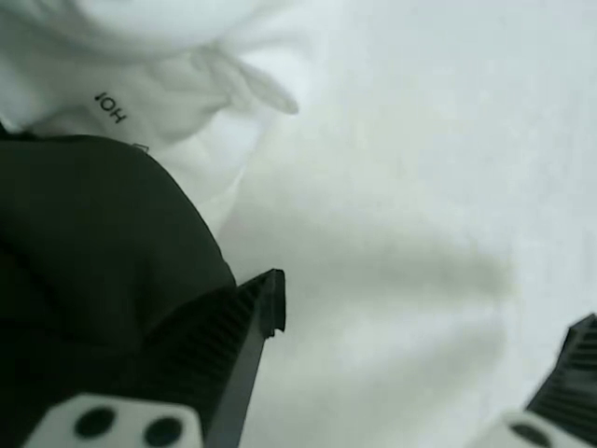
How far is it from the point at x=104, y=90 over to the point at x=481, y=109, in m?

0.108 m

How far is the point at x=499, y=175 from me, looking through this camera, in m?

0.124 m

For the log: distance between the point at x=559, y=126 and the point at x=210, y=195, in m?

0.104 m

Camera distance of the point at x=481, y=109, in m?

0.122 m

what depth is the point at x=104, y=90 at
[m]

0.119 m

